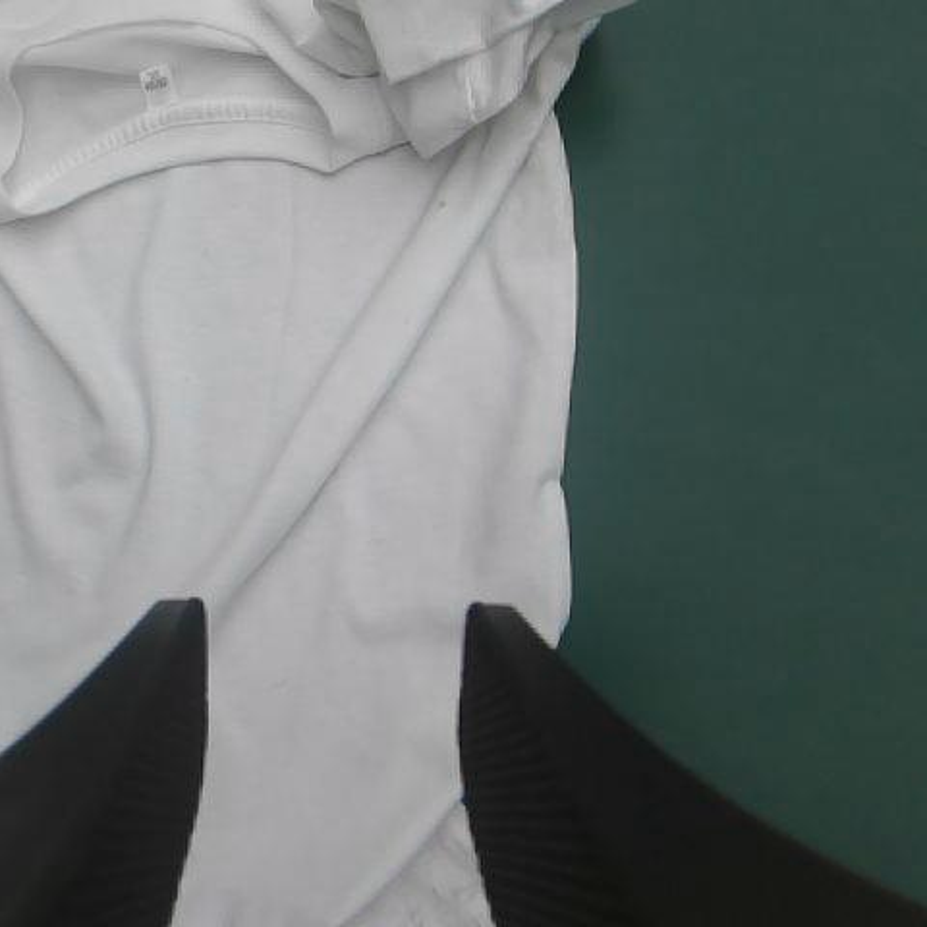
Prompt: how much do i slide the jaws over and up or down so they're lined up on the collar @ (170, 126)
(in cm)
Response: 6.8 cm left; 4.5 cm up.

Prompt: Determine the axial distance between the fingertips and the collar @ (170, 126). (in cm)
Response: Around 32.9 cm.

